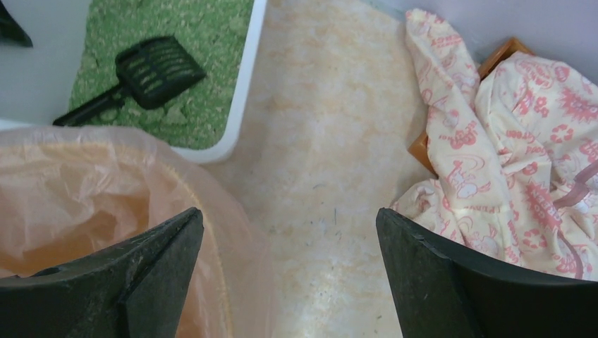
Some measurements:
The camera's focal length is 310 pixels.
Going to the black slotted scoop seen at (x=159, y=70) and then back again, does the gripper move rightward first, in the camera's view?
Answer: no
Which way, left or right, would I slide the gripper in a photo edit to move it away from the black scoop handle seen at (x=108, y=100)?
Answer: right
